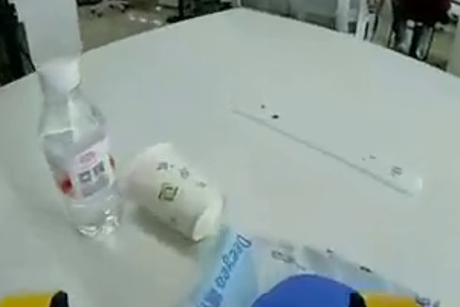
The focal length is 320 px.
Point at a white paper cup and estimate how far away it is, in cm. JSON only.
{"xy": [174, 193], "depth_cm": 29.1}
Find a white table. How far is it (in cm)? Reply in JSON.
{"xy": [450, 132], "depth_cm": 47.5}
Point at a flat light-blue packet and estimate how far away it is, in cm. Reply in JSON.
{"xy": [220, 284], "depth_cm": 25.7}
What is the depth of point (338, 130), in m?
0.472
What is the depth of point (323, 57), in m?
0.724
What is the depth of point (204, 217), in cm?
29.3
